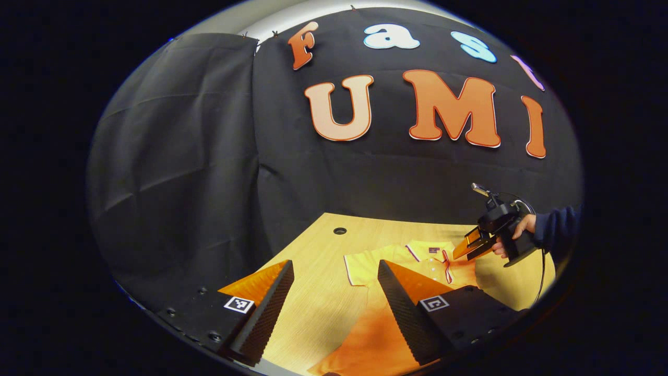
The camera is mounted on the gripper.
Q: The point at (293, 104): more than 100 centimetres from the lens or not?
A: No.
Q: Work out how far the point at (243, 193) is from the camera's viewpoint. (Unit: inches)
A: Around 30.2 inches.
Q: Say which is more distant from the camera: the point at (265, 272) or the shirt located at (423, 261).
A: The shirt located at (423, 261).
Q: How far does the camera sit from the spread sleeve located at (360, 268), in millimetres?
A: Around 453 millimetres.
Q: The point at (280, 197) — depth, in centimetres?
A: Around 85.2 centimetres.
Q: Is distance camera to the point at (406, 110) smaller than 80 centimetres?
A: Yes.
